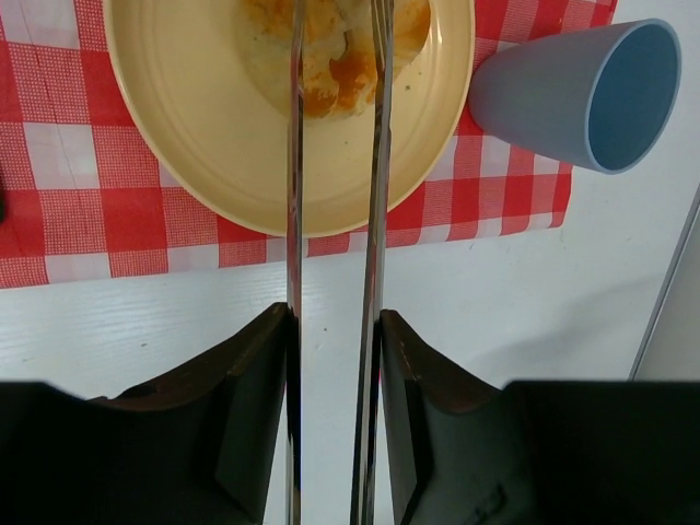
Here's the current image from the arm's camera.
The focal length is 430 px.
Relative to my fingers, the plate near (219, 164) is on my left.
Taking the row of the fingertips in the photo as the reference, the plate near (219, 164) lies above it.
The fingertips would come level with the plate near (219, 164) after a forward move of 4.1 inches.
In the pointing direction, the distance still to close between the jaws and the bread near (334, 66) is 5.5 inches.
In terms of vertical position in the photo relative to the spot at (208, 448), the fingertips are further up.
